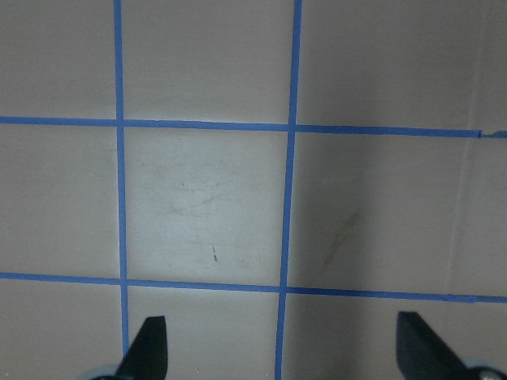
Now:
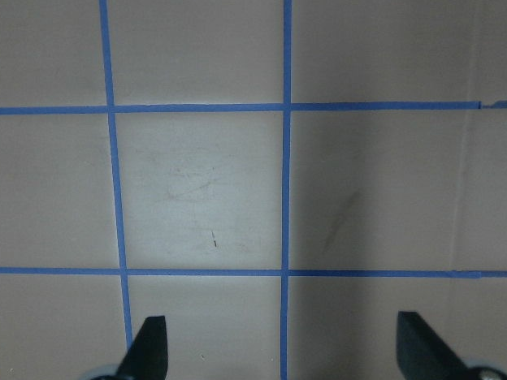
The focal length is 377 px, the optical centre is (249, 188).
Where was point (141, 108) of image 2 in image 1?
[149, 123]
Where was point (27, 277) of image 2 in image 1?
[28, 283]
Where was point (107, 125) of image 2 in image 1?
[115, 138]
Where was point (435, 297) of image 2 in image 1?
[431, 320]
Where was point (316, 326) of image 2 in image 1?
[312, 344]
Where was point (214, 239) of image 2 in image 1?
[214, 253]
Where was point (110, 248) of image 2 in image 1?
[111, 258]
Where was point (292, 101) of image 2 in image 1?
[298, 122]
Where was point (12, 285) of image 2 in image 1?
[13, 290]
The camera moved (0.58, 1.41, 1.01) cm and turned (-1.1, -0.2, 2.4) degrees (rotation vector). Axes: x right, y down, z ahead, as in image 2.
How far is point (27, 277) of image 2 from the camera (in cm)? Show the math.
In image 1: (28, 283)
Lens distortion: small
Corrected for the turn = (28, 283) rotated by (1.1, 0.2, -2.4) degrees = (35, 284)
Shift in x = 35 - 27 = 8 px, too small to triangulate
Estimated depth ≈ 57.0 cm
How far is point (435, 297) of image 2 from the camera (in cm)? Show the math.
In image 1: (431, 320)
Lens distortion: small
Corrected for the turn = (431, 320) rotated by (1.1, 0.2, -2.4) degrees = (437, 304)
Shift in y = 304 - 297 = 7 px, too small to triangulate
Estimated depth ≈ 55.2 cm
